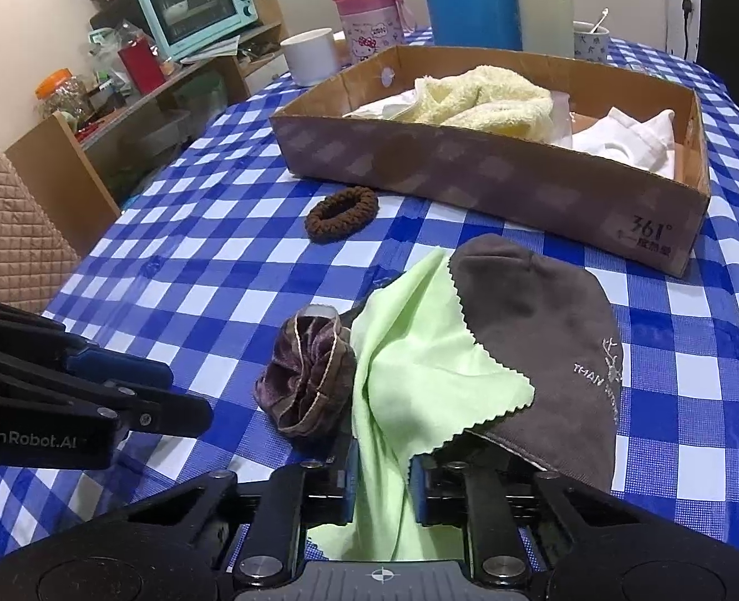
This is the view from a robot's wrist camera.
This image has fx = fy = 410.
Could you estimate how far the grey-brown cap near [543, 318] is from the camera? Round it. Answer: I'd say 0.18 meters.
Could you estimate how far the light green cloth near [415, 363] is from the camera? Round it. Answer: I'd say 0.14 meters.
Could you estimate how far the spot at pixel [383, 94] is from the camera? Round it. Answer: I'd say 0.44 meters.
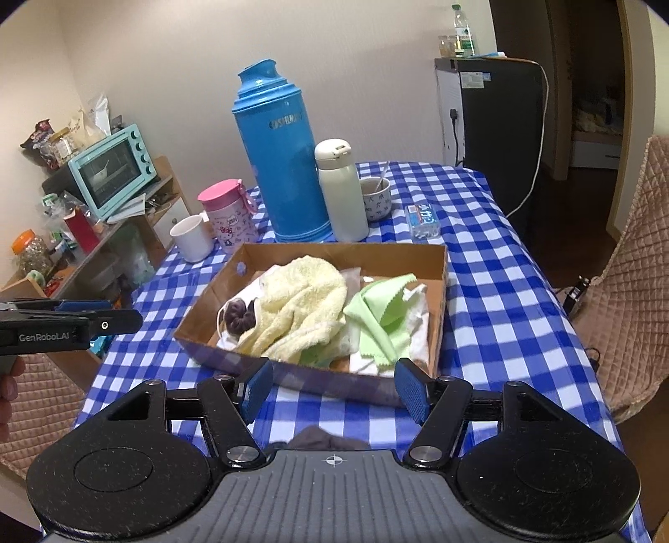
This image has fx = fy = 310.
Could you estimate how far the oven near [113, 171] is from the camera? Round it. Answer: I'd say 1.02 meters.
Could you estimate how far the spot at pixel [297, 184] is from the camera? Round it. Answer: I'd say 0.53 meters.
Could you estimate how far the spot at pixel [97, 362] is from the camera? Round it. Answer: I'd say 0.78 meters.
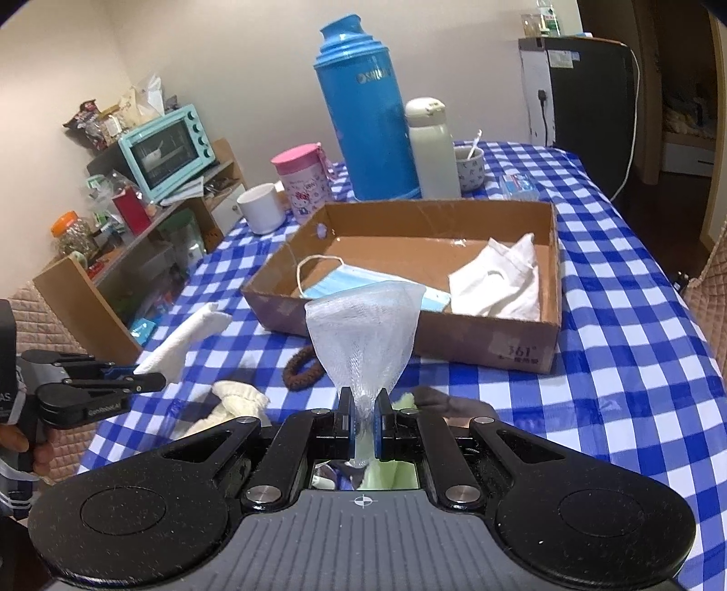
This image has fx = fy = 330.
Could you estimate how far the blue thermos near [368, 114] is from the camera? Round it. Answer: I'd say 0.47 meters.
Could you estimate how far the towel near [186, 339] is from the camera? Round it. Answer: I'd say 0.29 meters.
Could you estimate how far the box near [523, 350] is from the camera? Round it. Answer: I'd say 0.27 meters.
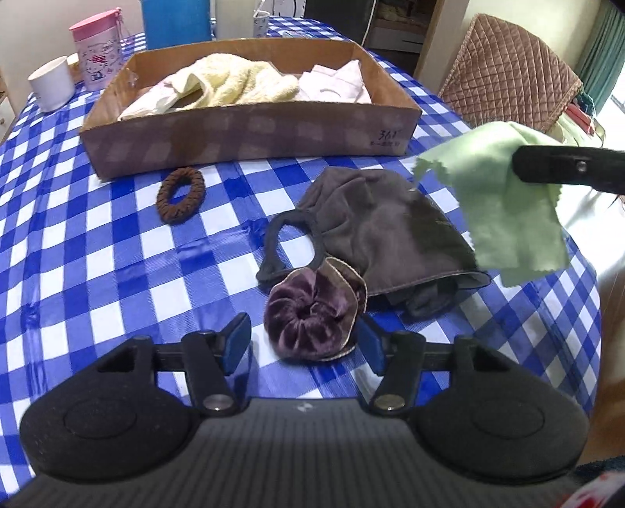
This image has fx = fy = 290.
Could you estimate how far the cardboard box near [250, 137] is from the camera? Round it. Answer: I'd say 0.25 meters.
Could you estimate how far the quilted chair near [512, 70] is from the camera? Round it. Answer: I'd say 0.61 meters.
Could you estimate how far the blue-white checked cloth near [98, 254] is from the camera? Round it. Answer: I'd say 0.20 meters.
